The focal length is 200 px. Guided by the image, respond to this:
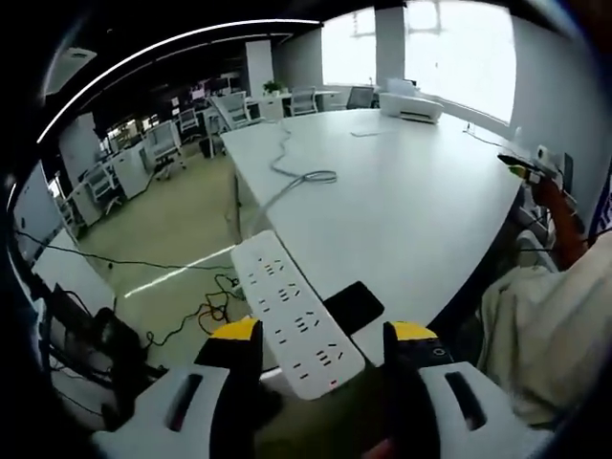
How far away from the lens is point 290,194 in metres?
0.385

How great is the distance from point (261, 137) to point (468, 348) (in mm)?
938

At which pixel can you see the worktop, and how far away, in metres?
[402, 201], 0.357 metres

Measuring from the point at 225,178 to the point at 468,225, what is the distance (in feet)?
8.122

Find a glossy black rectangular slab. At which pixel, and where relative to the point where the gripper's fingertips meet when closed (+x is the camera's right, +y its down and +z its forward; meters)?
[354, 306], offset (0.041, 0.035, 0.085)

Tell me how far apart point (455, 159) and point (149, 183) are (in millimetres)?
3986

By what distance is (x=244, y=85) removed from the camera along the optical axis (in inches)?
164.47

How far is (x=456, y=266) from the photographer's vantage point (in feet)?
0.777

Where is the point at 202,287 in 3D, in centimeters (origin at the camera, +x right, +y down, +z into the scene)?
(-73.8, 36.3, 106.8)

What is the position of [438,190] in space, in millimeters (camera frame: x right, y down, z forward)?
(265, -86, 387)

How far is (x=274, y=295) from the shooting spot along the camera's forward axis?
213mm

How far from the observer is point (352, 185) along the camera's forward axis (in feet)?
1.320

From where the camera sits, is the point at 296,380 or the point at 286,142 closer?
the point at 296,380

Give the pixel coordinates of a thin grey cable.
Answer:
(301, 179)

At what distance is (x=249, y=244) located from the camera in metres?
0.273

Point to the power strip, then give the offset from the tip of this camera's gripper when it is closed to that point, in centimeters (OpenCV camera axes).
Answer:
(294, 322), offset (-2.4, 4.4, 6.3)

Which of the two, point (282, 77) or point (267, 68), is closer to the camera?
point (267, 68)

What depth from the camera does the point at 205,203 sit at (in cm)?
182.3

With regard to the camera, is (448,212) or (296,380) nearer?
(296,380)

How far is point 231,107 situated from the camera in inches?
94.23

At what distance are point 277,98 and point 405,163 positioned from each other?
304.4 centimetres
